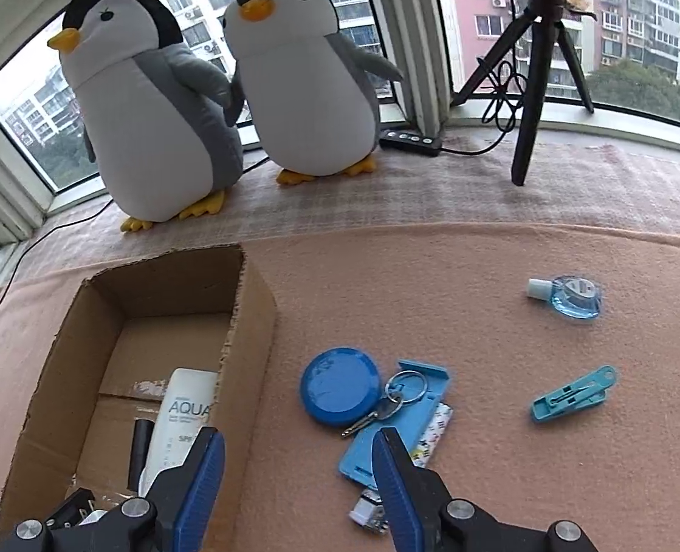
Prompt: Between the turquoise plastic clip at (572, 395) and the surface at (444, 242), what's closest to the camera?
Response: the turquoise plastic clip at (572, 395)

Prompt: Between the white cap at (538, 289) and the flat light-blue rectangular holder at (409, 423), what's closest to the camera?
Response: the flat light-blue rectangular holder

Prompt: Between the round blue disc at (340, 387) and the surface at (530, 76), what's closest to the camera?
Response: the round blue disc at (340, 387)

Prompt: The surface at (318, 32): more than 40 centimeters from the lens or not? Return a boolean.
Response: false

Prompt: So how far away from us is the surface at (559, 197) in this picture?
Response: about 30.6 centimeters

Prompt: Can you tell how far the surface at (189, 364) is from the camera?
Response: about 26.1 centimeters

